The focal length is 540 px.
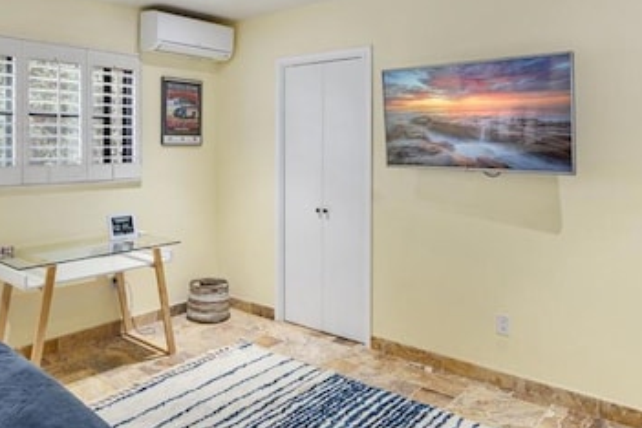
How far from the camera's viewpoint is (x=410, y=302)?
3.81m

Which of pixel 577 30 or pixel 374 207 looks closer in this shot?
pixel 577 30

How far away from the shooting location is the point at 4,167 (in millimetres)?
3192

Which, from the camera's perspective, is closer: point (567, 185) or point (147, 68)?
point (567, 185)

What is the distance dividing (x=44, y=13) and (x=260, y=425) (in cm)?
288

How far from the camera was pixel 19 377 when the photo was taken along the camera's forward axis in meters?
1.79

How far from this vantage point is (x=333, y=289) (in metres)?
4.19

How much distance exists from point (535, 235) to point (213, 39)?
271cm

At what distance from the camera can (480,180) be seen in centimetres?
343

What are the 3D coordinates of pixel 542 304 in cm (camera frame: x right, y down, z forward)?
(121, 48, 332)

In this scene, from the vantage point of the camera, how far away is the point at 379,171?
383 cm

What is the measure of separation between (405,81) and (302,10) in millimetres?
1131

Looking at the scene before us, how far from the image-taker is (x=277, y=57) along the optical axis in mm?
4237

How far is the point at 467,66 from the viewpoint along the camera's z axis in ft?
10.6

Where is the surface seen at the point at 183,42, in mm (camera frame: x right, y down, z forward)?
(-1061, -1319, 3969)

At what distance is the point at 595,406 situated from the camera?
3220 millimetres

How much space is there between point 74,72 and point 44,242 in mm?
1187

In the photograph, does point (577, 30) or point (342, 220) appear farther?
point (342, 220)

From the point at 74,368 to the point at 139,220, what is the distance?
1.16 meters

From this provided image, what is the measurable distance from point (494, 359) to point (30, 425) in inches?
107

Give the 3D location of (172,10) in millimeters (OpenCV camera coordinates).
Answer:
(-1167, -1604, 4007)
